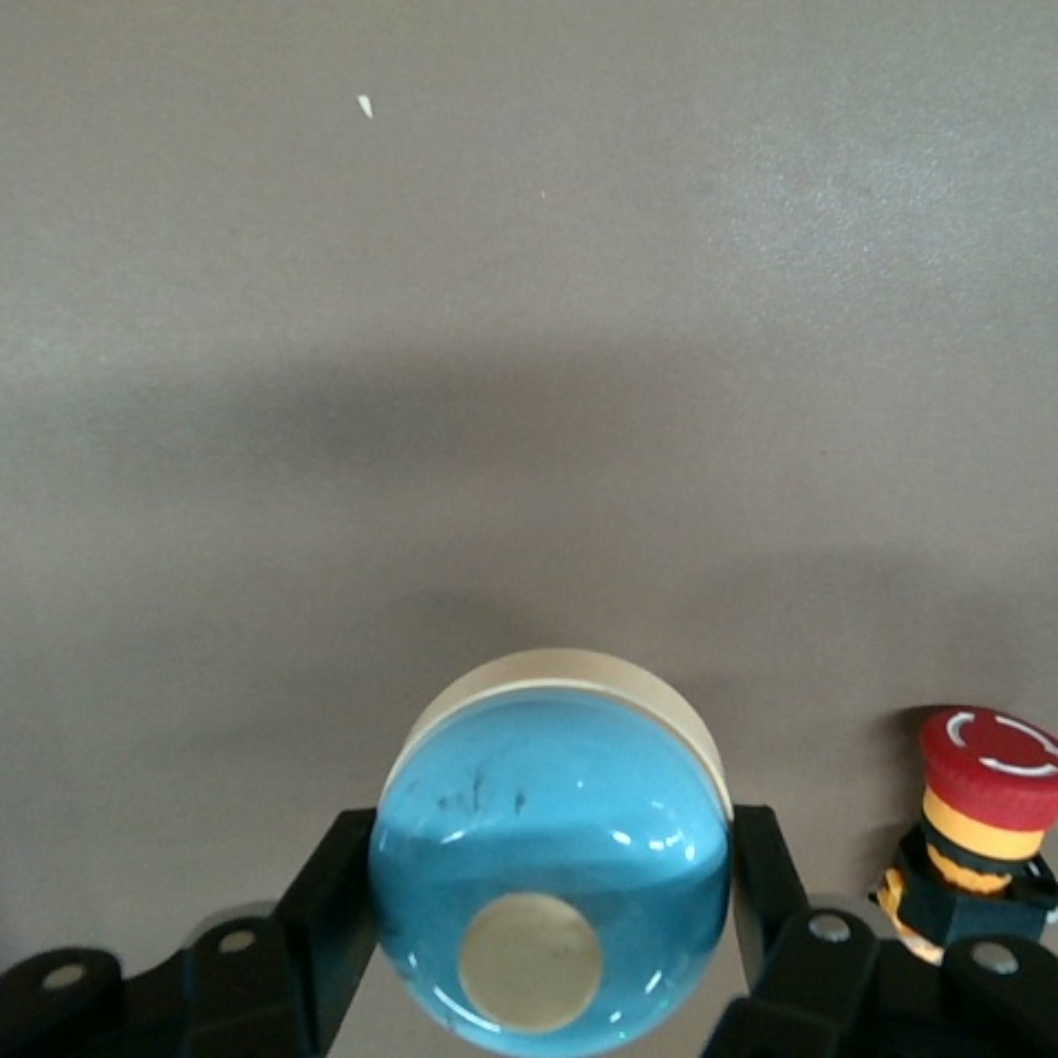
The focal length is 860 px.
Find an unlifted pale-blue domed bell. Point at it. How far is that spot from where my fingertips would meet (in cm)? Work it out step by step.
Where the fingertips would meet: at (555, 843), depth ≈ 16.4 cm
Unlifted pale-blue domed bell: at (549, 838), depth ≈ 12.1 cm
Ahead = object depth - fingertip depth = 12.1 - 16.4 = -4.3 cm
Right of the fingertips ≈ 0.2 cm
Down from the fingertips ≈ -1.6 cm
Distance = √(ahead² + right² + down²) = √((-4.3)² + 0.2² + (-1.6)²) = 4.6 cm
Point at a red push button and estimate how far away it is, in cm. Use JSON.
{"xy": [995, 765], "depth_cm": 20.2}
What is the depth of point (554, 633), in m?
0.23
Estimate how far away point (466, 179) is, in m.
0.20
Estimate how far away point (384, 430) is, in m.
0.22
